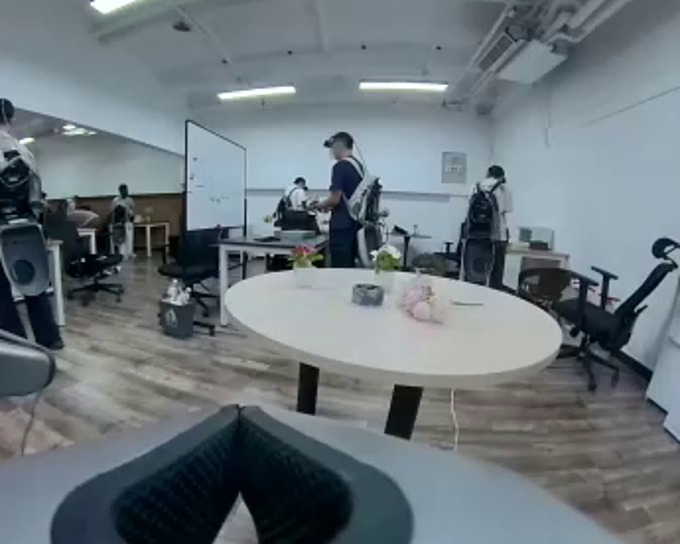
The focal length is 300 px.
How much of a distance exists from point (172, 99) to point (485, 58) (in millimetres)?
5072

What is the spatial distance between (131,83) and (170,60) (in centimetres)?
75.1

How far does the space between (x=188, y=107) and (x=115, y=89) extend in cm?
197.5

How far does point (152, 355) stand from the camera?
179.2 centimetres

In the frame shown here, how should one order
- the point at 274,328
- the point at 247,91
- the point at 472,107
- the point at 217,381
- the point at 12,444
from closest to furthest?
the point at 274,328 → the point at 12,444 → the point at 217,381 → the point at 247,91 → the point at 472,107

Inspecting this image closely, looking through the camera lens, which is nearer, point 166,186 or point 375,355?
point 375,355

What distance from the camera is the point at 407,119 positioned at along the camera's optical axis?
546.9 centimetres

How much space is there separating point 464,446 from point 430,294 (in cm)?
105.3

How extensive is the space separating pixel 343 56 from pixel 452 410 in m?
4.792

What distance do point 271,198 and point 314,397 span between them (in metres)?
5.008

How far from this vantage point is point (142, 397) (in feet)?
4.424

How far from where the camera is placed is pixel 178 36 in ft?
10.005

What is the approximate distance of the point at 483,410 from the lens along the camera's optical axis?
1.744 metres

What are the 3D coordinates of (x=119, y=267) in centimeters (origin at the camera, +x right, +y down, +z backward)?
(-359.9, -6.0, -403.6)

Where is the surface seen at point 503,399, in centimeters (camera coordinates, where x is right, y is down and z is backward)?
(108.7, 79.6, -188.4)

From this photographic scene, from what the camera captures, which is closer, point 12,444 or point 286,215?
point 12,444

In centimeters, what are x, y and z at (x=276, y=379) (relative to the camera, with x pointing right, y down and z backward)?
(-37.5, 69.1, -183.6)

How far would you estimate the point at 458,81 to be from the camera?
4372 mm

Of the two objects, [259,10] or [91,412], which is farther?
[259,10]

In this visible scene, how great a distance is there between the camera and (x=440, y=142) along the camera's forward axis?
5.552 metres

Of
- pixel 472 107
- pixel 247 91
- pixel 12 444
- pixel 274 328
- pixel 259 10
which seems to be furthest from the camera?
pixel 472 107

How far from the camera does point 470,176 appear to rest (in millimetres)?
5670

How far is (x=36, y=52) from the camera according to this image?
171.4cm
